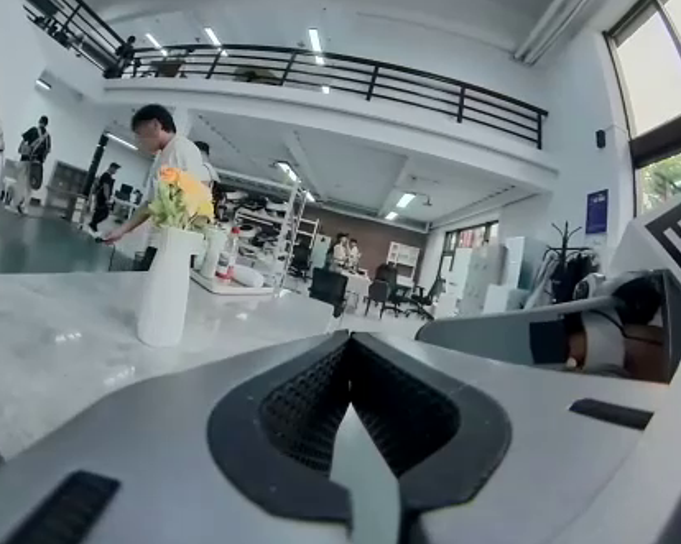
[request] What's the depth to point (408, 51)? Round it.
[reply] roughly 292 centimeters
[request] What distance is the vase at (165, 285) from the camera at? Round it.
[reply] roughly 44 centimeters
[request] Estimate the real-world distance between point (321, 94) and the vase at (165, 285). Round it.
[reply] roughly 312 centimeters
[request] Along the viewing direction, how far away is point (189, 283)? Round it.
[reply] roughly 90 centimeters
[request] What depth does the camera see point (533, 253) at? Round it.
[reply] roughly 269 centimeters
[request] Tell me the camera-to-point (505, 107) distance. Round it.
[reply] roughly 269 centimeters
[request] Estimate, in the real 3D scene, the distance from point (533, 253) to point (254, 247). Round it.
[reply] roughly 357 centimeters
